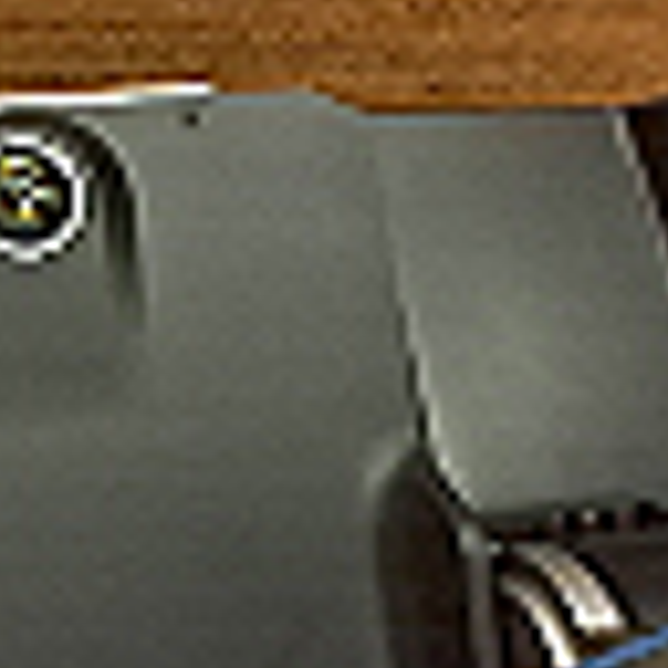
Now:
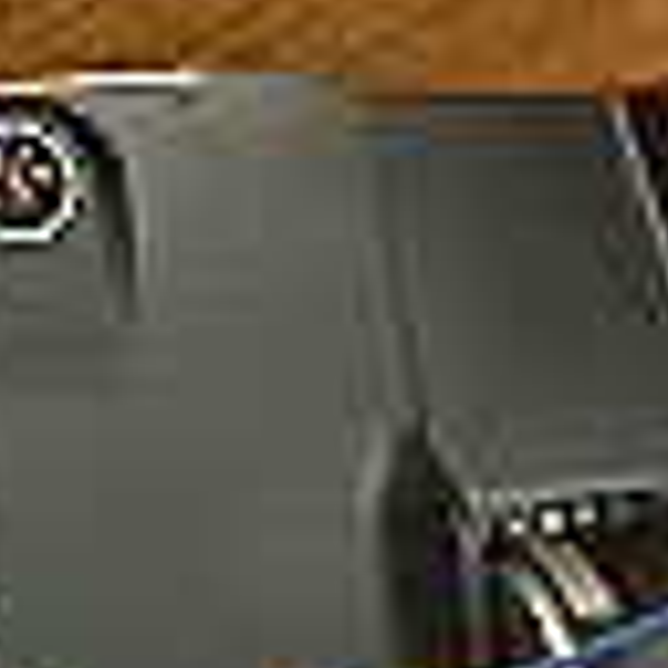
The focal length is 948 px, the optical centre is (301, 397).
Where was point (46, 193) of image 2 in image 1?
moved
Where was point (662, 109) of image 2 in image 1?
on the gripper
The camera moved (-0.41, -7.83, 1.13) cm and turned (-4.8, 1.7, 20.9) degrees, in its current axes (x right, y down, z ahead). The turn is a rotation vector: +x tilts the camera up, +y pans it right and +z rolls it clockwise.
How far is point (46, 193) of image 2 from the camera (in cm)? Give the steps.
In image 1: it moved, so can't triangulate
Estimated depth ≈ 42.8 cm
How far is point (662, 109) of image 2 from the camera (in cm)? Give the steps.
In image 1: it moves with the camera, so can't triangulate
Estimated depth ≈ 53.6 cm
